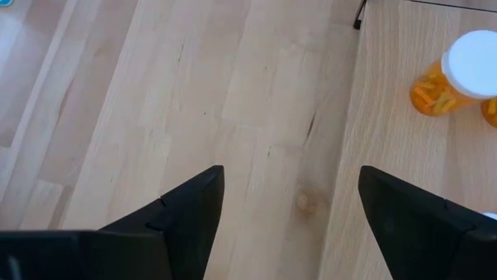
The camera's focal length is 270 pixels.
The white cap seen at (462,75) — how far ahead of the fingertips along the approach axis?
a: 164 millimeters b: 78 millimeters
b
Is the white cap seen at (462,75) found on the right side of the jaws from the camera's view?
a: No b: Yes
b
